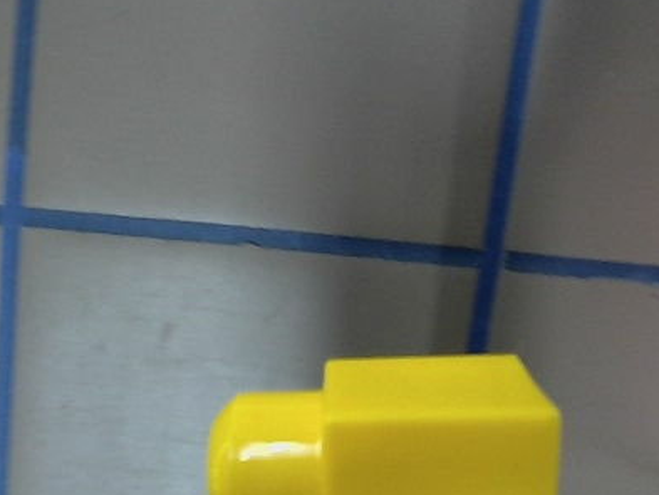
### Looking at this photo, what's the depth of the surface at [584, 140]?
38 cm

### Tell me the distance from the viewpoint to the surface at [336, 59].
38 cm

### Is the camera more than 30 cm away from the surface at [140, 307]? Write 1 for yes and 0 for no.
1

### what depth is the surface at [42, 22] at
38 cm

